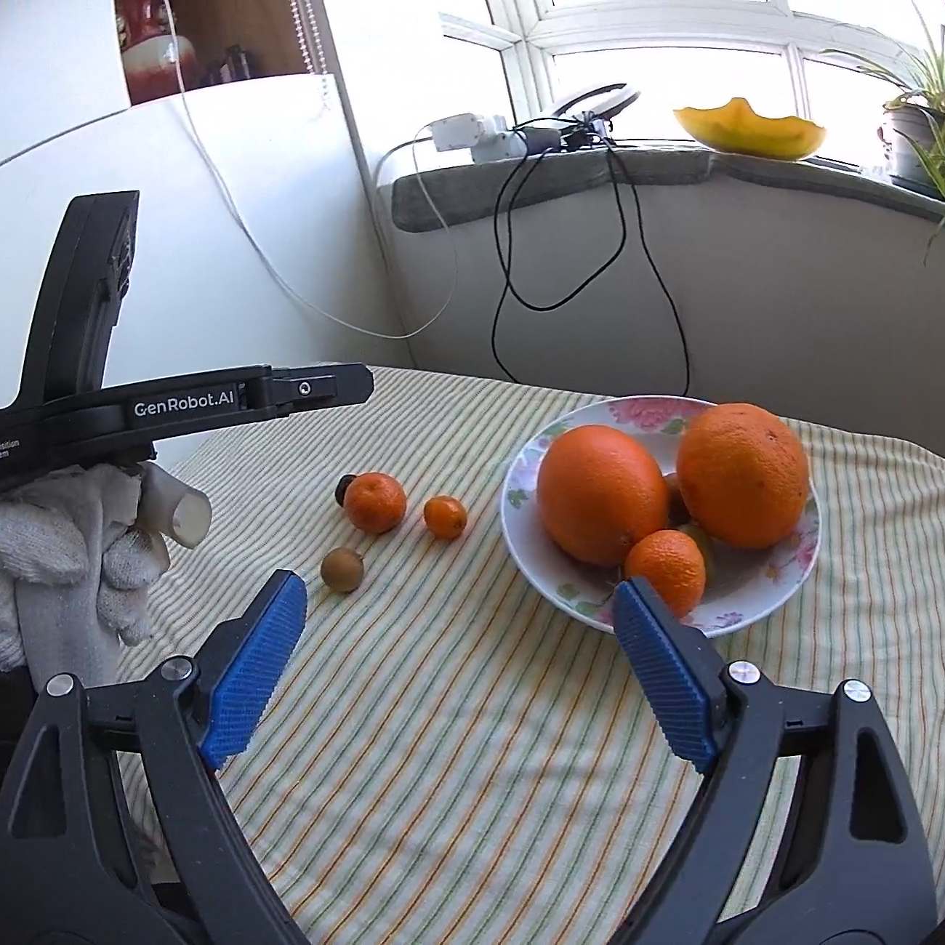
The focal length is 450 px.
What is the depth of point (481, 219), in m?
0.50
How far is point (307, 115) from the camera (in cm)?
44.0
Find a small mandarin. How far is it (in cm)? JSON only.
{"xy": [666, 571], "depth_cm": 15.4}
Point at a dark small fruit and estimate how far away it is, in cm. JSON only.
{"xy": [344, 485], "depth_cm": 30.0}
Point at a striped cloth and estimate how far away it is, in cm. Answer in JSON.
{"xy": [490, 764], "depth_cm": 15.3}
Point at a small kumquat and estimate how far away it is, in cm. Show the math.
Pixel: (444, 517)
Endpoints: (423, 518), (467, 518)
Apparent size = 467 - 423 = 44 px
True size ≈ 2.6 cm
Distance = focal length × true size / apparent size = 450 × 2.6 / 44 = 26.6 cm
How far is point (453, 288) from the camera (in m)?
0.59
